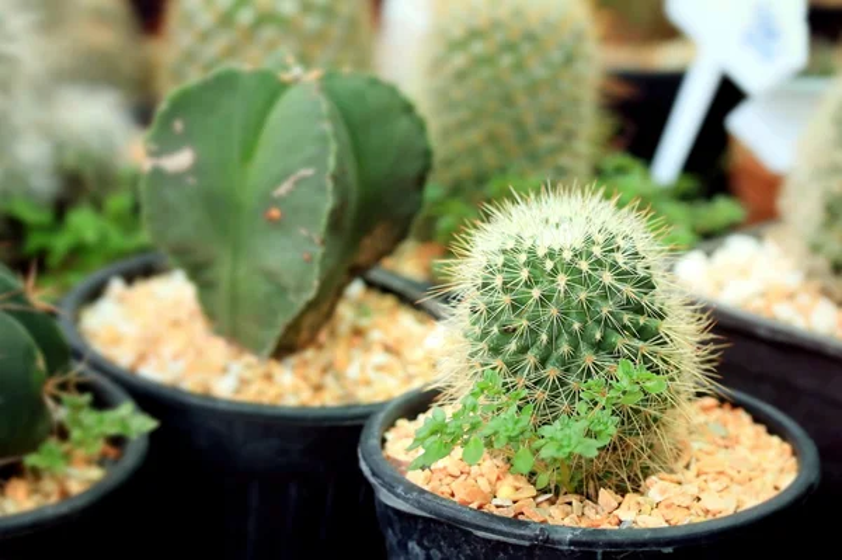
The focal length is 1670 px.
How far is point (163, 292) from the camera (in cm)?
46.5
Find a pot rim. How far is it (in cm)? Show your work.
Pixel: (577, 536)
Edges: (375, 490), (809, 494)
Size in pixels = √((809 − 375)² + (494 − 490)²) = 434 px
Actual size ≈ 8.2 cm
Distance from the camera = focal length × actual size ÷ size in pixels = 1670 × 8.2 ÷ 434 = 31.6 cm
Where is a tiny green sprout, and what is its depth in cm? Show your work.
Pixel: (529, 438)
Edges: (409, 447), (664, 388)
Size in pixels = √((664 − 409)² + (447 − 388)²) = 262 px
Actual size ≈ 5.0 cm
Distance from the camera = focal length × actual size ÷ size in pixels = 1670 × 5.0 ÷ 262 = 31.9 cm
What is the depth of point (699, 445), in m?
0.349
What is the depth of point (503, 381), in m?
0.320
